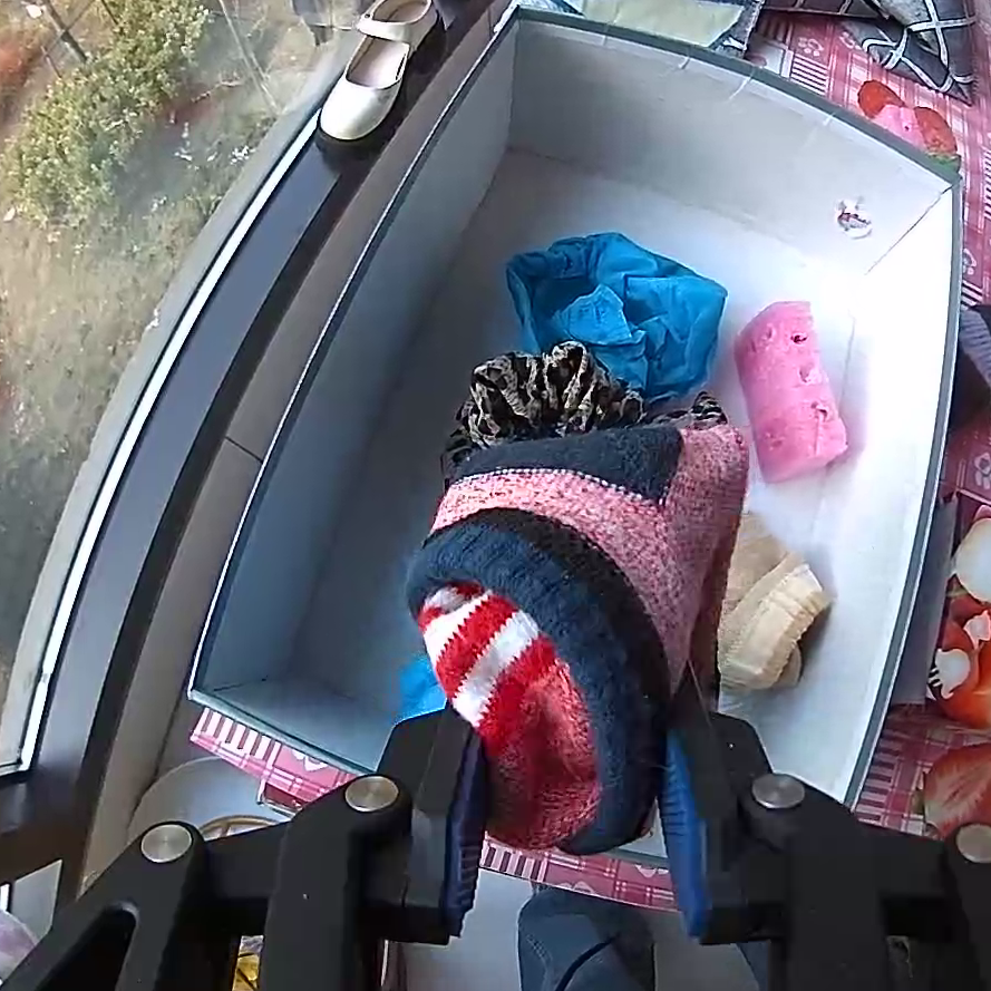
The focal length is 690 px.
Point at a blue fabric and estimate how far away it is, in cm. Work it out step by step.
Position in the image: (645, 316)
Edge pixels: (507, 264), (715, 352)
Size in pixels = sqrt((715 - 507)^2 + (352 - 264)^2) = 226 px
True size ≈ 9.4 cm
Distance = focal length * true size / size in pixels = 690 * 9.4 / 226 = 28.7 cm
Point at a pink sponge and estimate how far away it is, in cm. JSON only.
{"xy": [795, 417], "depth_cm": 26.9}
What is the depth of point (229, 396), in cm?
68.3
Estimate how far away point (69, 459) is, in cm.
64.2
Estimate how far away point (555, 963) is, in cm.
53.8
